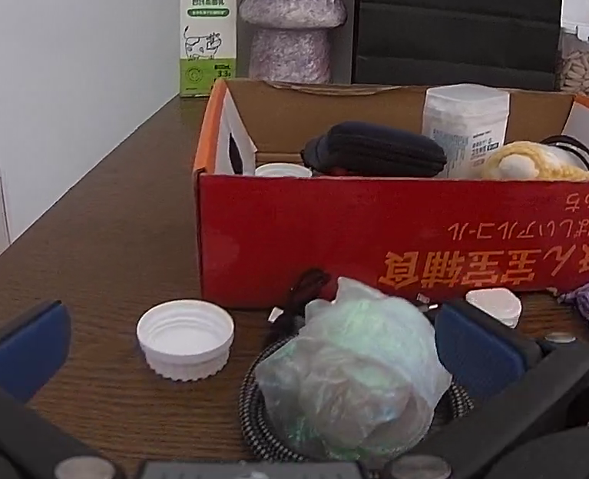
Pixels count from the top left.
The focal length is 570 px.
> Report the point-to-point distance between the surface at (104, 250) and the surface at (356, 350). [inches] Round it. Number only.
8
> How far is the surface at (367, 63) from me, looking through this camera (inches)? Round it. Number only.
26
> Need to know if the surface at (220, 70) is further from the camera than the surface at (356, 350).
yes
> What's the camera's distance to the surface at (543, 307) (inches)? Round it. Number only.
11
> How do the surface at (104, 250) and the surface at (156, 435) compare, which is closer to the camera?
surface at (156, 435)
